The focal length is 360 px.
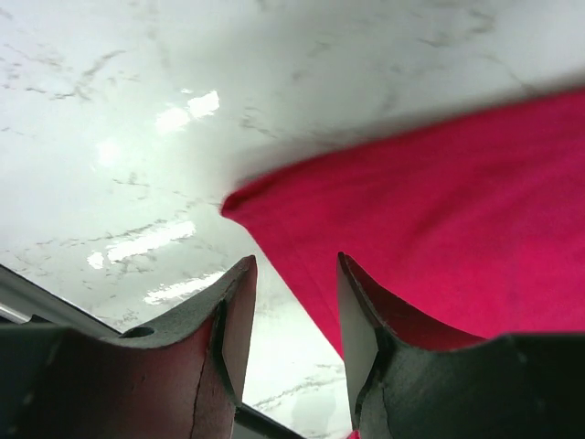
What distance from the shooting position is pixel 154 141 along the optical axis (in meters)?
0.13

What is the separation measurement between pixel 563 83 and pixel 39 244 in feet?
0.73

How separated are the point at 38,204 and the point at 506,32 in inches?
7.23

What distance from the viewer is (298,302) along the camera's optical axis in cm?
21.1

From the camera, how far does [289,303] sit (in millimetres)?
211

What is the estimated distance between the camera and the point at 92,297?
7.92 inches

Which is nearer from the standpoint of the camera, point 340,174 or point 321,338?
point 340,174

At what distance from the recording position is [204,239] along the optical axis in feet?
0.55

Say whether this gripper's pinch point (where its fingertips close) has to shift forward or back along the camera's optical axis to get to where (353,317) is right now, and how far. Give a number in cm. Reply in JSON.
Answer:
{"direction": "back", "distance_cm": 4.4}

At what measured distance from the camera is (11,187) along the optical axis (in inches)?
5.60

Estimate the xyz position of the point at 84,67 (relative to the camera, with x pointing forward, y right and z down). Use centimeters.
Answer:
(10.9, -6.6, -4.7)

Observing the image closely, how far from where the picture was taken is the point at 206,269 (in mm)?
185

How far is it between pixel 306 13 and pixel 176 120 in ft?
0.18

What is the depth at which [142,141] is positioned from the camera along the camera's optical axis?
0.423ft

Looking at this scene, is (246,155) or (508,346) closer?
(508,346)

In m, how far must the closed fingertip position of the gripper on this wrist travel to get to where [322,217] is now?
0.03

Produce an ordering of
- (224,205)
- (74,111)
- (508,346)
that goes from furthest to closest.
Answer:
(224,205) → (74,111) → (508,346)

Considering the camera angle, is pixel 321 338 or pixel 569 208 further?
pixel 321 338

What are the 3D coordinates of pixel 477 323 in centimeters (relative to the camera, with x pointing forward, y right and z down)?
(22.9, 11.6, 6.6)

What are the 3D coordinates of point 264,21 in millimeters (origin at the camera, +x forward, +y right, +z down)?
(102, -9, -57)

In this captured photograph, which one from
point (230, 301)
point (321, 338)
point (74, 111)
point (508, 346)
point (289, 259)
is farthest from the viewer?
point (321, 338)

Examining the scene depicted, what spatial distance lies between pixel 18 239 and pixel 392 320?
17.2cm

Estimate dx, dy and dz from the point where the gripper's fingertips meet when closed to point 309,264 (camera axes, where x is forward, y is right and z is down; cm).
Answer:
(3.3, 0.8, 0.4)

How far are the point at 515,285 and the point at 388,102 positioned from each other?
0.14 metres

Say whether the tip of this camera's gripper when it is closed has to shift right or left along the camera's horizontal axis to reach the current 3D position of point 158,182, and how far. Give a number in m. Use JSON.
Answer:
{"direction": "left", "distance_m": 0.054}

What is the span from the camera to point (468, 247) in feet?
0.57

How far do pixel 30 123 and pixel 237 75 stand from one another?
0.244ft
